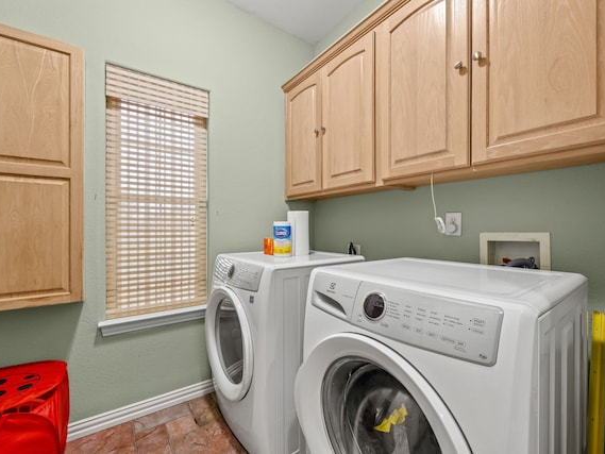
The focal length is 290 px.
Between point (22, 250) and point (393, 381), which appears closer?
point (393, 381)

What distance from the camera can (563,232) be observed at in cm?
115

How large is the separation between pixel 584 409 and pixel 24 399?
201 cm

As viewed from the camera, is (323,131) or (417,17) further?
(323,131)

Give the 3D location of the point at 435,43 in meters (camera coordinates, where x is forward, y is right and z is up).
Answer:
(1.21, 0.55, 0.76)

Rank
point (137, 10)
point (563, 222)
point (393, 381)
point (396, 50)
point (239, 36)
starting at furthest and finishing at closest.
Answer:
point (239, 36)
point (137, 10)
point (396, 50)
point (563, 222)
point (393, 381)

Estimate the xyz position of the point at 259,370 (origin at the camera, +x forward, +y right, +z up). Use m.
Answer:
(1.24, -0.19, -0.63)

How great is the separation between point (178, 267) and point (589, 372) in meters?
1.96

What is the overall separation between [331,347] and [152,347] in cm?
134

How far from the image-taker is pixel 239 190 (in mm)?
2026

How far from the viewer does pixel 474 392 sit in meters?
0.61

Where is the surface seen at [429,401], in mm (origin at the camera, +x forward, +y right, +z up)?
(650, 281, -390)

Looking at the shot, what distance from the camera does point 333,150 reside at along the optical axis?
68.4 inches

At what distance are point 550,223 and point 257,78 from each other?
1.95 metres

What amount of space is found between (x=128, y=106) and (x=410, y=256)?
1.86 metres

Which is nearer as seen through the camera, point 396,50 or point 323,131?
point 396,50

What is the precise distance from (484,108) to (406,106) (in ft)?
1.09

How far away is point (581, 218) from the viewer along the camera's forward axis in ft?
3.65

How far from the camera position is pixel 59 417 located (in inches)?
44.4

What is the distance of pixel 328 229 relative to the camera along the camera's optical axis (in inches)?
89.3

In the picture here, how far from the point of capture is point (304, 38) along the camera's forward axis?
2337mm

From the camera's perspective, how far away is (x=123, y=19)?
1.58m

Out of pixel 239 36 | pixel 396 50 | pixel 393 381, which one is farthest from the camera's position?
pixel 239 36
